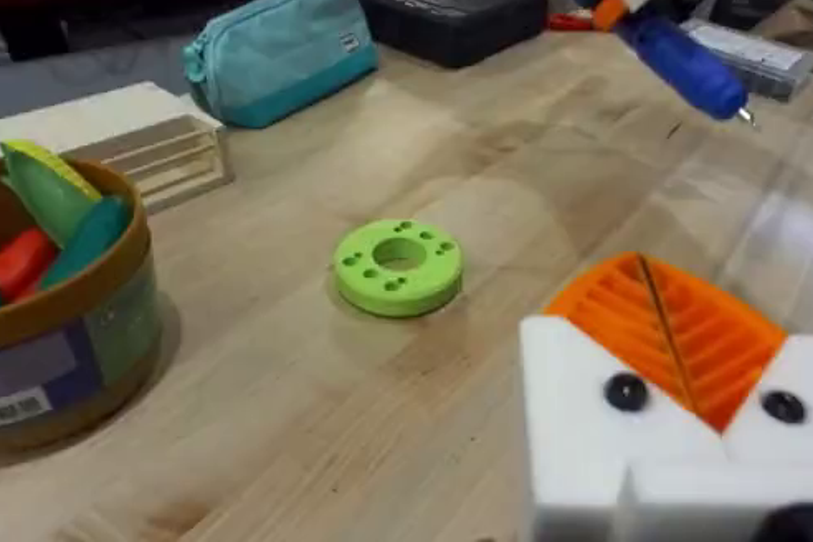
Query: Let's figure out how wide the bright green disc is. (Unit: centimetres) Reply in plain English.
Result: Best guess: 8.4 cm.
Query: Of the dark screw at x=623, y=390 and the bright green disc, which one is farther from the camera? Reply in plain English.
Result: My answer is the bright green disc.
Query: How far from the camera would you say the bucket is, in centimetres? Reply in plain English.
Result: It's 26.7 cm away.
